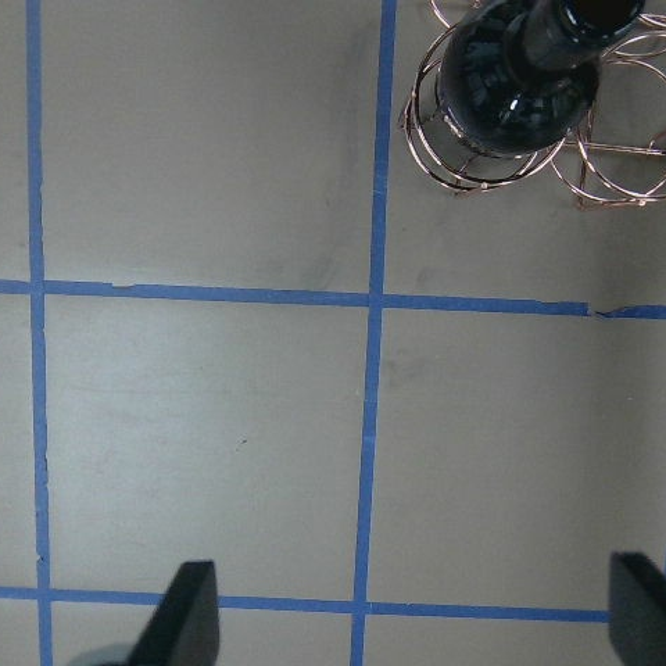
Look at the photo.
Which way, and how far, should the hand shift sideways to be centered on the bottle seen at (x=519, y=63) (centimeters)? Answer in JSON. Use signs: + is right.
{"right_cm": 5.2}
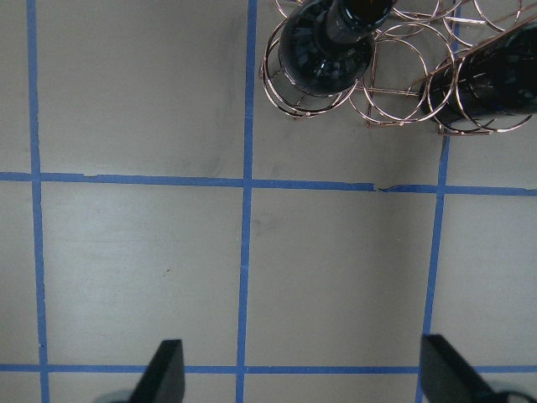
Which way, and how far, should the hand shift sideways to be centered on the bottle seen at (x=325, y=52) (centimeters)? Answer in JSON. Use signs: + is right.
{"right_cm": 2.6}
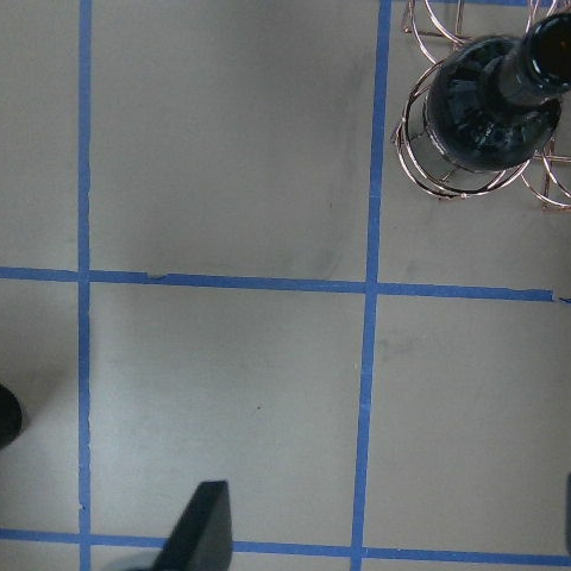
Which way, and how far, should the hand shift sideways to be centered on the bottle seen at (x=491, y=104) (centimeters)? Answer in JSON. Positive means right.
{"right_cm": 5.5}
